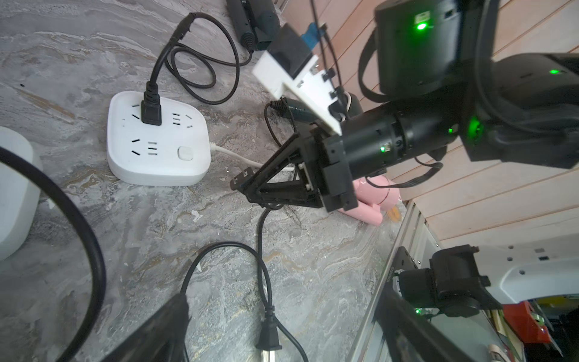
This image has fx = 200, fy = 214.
Which way, left or right, is the wrong direction to pan the camera to centre the black plug @ [151, 100]? Right.
Relative to the black plug @ [151, 100], which way, right or left in the camera view, is the gripper's sideways misalignment? Right.
Which direction, right or left, would the white power strip @ [161, 155] travel in this view if relocated to the gripper's other side? Right.
If the picture loses rows of pixels from its bottom, does the white power strip @ [161, 155] outlast the black plug @ [151, 100]? No.
